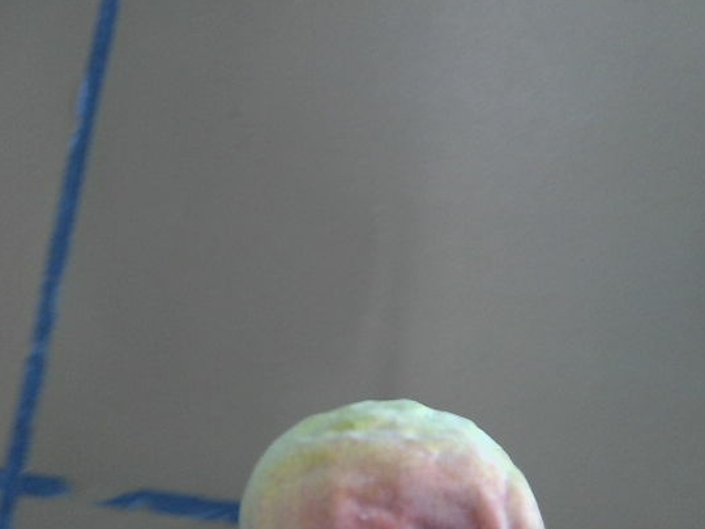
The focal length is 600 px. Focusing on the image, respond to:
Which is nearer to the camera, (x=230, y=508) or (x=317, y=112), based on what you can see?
(x=230, y=508)

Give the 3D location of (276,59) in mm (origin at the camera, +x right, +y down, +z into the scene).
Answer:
(-40, -107, 315)

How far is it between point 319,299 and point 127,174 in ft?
0.381

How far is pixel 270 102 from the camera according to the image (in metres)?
0.311

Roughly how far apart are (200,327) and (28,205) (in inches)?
4.21

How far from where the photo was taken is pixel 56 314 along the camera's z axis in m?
0.291

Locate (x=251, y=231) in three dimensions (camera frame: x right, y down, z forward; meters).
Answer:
(-0.051, -0.016, 0.301)

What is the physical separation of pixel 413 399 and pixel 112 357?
14.7 centimetres

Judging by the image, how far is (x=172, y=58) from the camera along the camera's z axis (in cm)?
31.3

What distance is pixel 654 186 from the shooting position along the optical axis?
1.027 ft

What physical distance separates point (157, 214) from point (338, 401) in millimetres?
129

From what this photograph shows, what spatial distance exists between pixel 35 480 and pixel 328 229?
183 millimetres

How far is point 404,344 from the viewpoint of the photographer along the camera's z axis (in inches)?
11.66

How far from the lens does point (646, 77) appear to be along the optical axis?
32.1 centimetres

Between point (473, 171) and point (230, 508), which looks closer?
point (230, 508)

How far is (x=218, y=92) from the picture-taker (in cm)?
31.1

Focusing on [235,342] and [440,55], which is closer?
[235,342]

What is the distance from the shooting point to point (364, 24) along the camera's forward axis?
1.049ft

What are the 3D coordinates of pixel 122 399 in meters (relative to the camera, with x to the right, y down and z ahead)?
(-0.110, 0.065, 0.287)

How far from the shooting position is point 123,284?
295mm

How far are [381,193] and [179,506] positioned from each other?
17.9 centimetres
